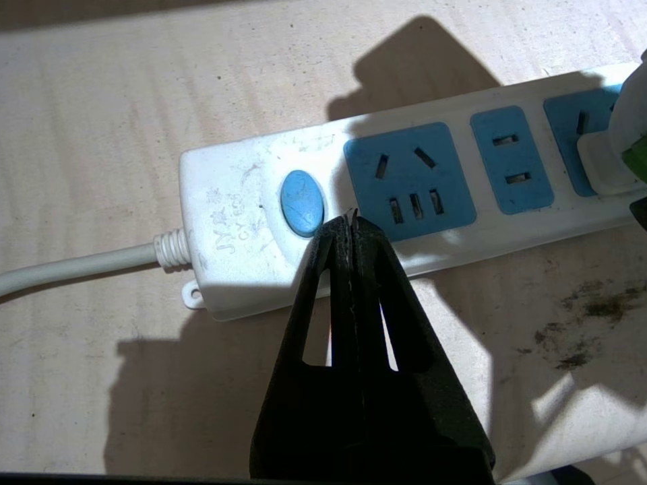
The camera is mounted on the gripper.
Measured from the camera, the white power strip at (242, 222) is 0.14 metres away.
In this photo, of the blue oval button at (302, 203) and the pale table at (81, 135), the one closer to the camera is the blue oval button.
Measured in 3D, the distance from the spot at (464, 133) to the pale table at (81, 135) is 0.15 metres.
